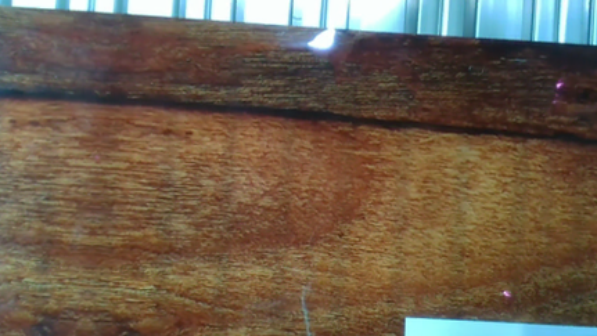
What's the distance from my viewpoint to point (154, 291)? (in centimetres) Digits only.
43.0
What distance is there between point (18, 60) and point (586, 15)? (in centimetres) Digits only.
39.0
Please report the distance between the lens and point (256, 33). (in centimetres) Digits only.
43.5
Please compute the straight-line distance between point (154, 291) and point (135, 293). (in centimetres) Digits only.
1.3
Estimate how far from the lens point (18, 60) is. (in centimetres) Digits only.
44.2
